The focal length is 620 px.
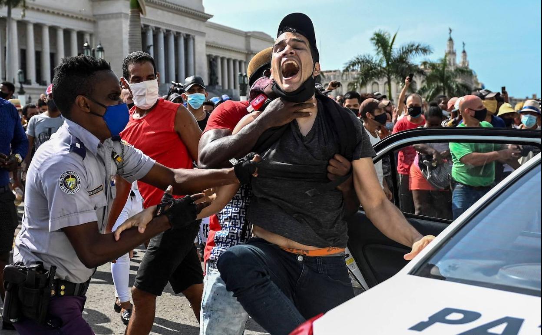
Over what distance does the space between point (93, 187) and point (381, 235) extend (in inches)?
72.5

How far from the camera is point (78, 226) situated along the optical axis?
259 cm

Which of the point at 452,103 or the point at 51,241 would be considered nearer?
the point at 51,241

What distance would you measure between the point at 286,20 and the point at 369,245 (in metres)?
1.58

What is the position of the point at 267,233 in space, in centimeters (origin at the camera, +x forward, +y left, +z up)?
(293, 2, -31)

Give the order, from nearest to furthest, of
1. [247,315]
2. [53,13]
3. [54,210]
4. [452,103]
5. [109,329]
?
[54,210], [247,315], [109,329], [452,103], [53,13]

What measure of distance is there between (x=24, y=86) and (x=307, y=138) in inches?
2227

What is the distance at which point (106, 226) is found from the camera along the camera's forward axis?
3.06m

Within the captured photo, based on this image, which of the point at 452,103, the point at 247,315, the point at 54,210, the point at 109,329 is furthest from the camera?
the point at 452,103

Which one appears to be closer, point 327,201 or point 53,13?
point 327,201

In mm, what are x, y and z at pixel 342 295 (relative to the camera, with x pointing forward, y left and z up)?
(2879, -331, -590)

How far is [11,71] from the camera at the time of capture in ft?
172

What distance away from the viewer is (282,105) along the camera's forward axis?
9.33 feet

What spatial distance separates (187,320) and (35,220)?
2887 mm

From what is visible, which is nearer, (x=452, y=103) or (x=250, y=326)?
(x=250, y=326)

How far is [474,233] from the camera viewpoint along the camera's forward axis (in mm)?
2006

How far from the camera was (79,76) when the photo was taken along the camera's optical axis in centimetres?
283

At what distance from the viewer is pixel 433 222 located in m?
3.80

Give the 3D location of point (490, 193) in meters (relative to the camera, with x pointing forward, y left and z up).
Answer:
(2.08, -0.73, -0.09)

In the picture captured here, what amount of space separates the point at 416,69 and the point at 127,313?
96.3 feet

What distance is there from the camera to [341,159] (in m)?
2.88

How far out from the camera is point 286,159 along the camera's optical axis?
2889 millimetres

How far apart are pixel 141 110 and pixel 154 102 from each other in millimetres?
189
